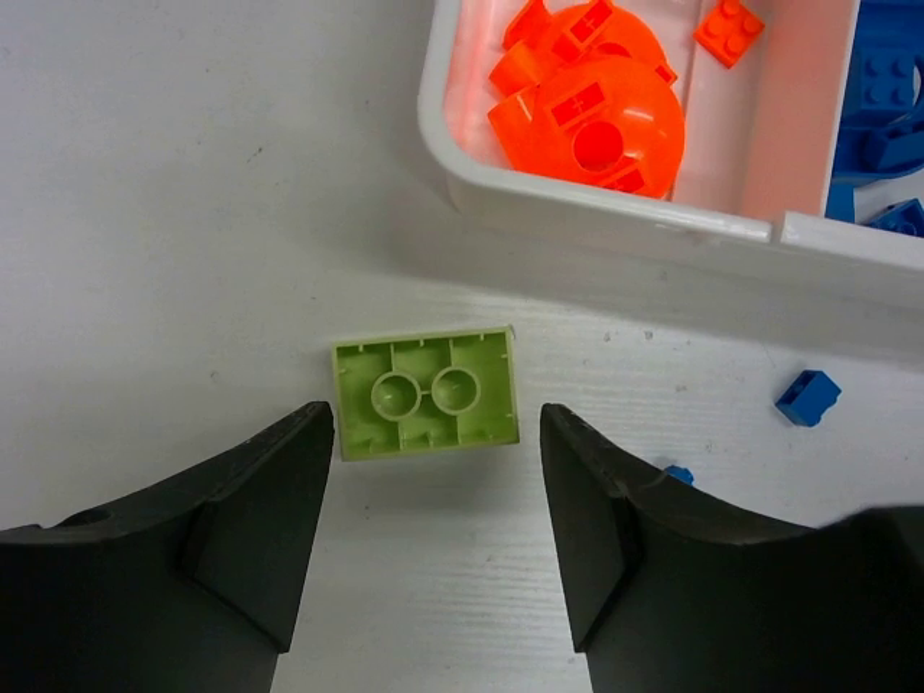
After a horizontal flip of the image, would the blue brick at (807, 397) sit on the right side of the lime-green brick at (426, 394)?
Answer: No
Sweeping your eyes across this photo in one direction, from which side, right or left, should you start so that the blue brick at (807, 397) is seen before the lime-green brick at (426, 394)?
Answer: Right
